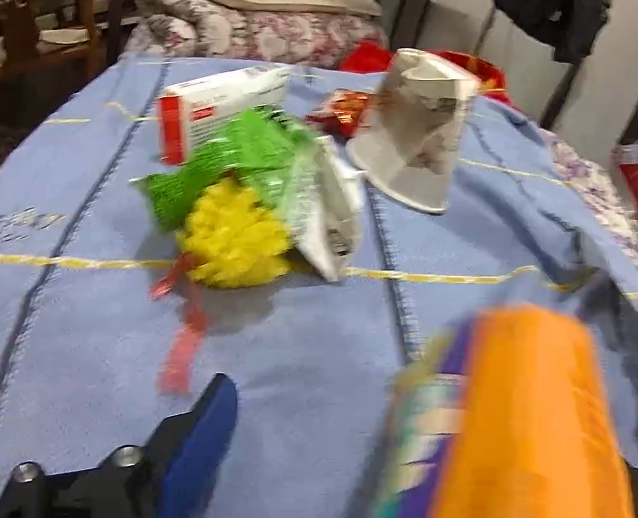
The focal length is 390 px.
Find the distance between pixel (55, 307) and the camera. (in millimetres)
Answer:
approx. 137 mm
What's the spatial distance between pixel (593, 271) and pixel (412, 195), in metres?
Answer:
approx. 0.126 m
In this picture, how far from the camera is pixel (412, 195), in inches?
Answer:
approx. 9.0 in
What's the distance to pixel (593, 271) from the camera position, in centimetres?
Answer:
approx. 19.9 cm
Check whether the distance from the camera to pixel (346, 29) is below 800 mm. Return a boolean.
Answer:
false
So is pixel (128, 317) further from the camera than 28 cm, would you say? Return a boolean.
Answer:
false
